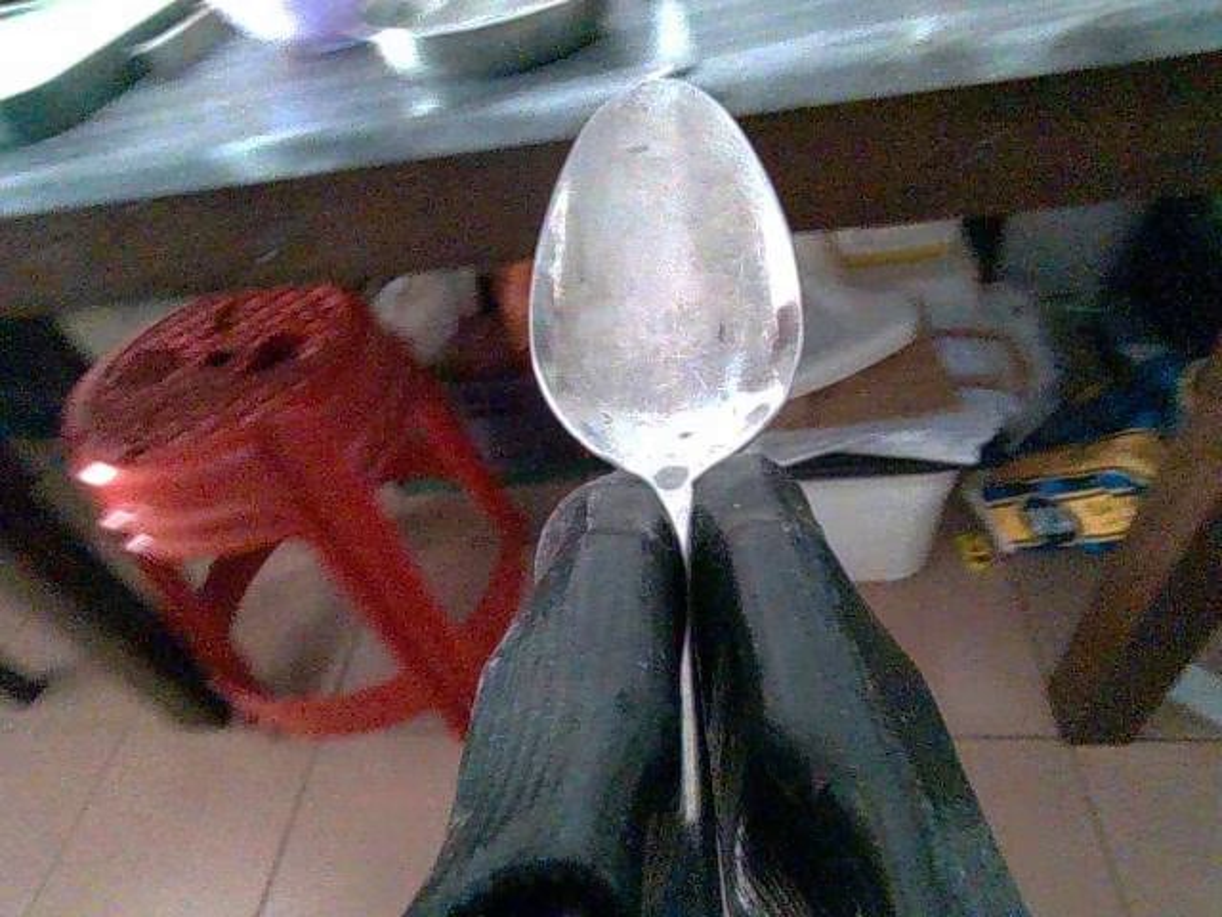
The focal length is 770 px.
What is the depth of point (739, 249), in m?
0.12
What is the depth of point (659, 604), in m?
0.07
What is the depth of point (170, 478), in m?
0.64
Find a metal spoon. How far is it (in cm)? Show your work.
Pixel: (663, 287)
Edges: (575, 436), (753, 153)
Span in the image = √((753 - 575)² + (436 - 153)²) = 334 px
True span ≈ 5.1 cm
Depth = focal length · true span / span in the image = 770 · 5.1 / 334 = 11.8 cm
